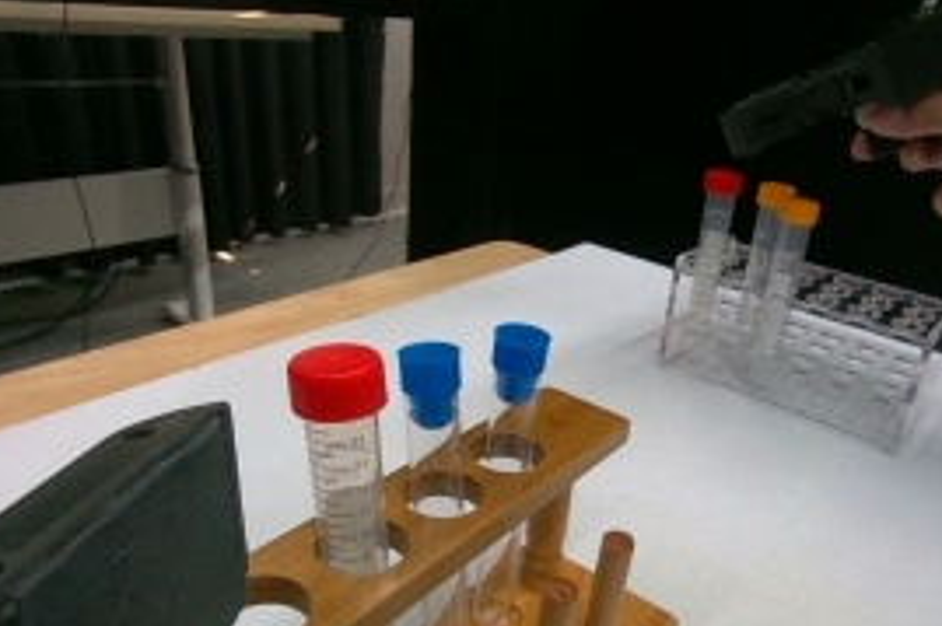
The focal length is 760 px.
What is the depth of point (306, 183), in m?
2.468
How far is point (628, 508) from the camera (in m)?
0.358
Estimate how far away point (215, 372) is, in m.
0.432
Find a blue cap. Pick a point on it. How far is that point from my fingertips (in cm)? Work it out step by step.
Where the fingertips would meet: pixel (609, 451), depth ≈ 11.2 cm
Blue cap: pixel (428, 358), depth ≈ 19.4 cm
Forward = object depth - fingertip depth = 19.4 - 11.2 = 8.2 cm
Right of the fingertips ≈ -3.8 cm
Down from the fingertips ≈ -1.9 cm
Total distance = √(forward² + right² + down²) = √(8.2² + (-3.8)² + (-1.9)²) = 9.2 cm
